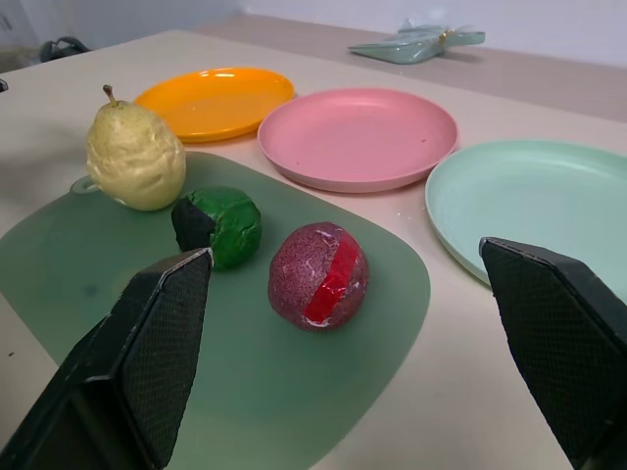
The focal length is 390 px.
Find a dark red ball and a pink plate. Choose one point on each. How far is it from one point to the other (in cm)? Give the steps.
Dark red ball: pixel (318, 268), depth: about 19.6 cm
Pink plate: pixel (351, 139), depth: about 40.0 cm
Offset across the image: about 12.1 cm
Depth offset = 40.0 - 19.6 = 20.4 cm
Total distance = sqrt(offset across the image^2 + depth offset^2) = sqrt(12.1^2 + 20.4^2) = 23.7 cm
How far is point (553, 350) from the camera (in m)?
0.072
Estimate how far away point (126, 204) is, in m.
0.303
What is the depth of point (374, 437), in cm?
18.2
